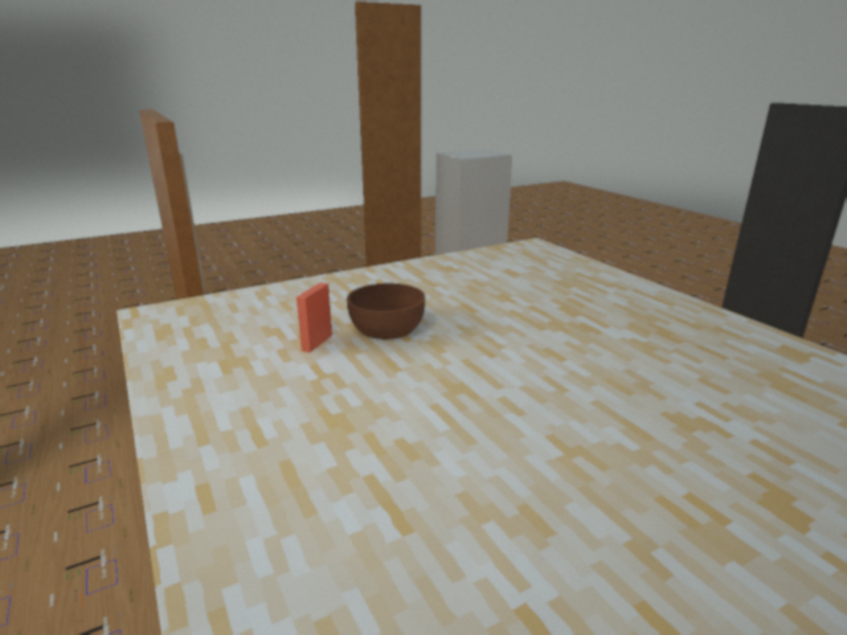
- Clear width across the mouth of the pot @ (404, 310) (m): 0.106
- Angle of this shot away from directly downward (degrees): 66
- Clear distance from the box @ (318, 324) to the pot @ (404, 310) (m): 0.024
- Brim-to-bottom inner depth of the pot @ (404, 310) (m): 0.047
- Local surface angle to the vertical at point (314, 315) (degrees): 0
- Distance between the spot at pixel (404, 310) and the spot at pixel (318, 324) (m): 0.120
